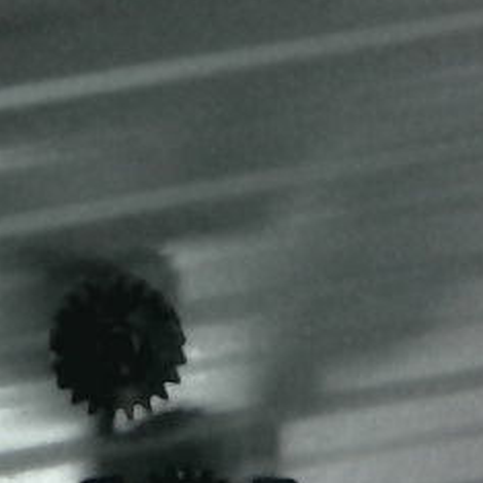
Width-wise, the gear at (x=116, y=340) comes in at 21 millimeters.
